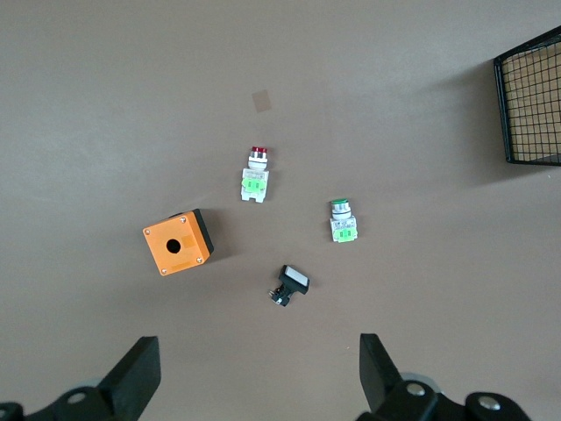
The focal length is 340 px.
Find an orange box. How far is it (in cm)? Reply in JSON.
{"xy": [180, 243], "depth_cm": 49.2}
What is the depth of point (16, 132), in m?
0.54
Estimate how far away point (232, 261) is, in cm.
56.2
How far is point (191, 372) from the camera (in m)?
0.60
